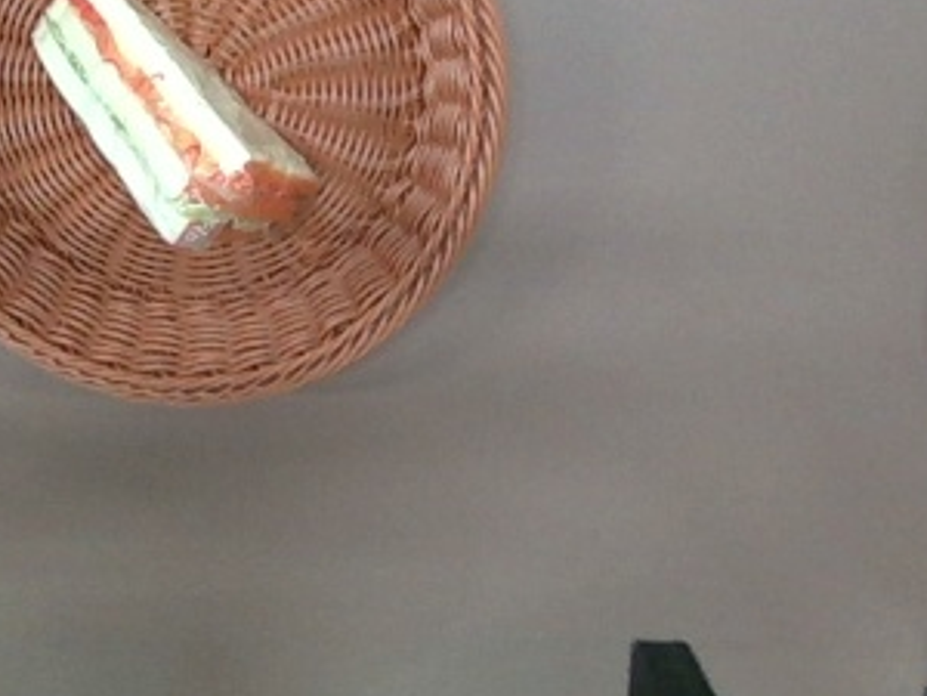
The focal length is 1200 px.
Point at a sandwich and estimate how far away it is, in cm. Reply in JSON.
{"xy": [171, 106], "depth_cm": 49.5}
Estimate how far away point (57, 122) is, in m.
0.59
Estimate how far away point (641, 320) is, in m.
0.63
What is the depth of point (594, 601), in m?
0.67
